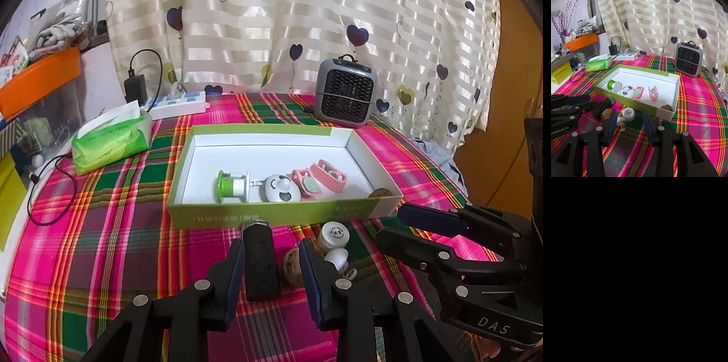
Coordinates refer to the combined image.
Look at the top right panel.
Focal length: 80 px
Input: I'm about to grab the white bottle located at 628,113. How wide is it? Tell me briefly.
Output: roughly 3 cm
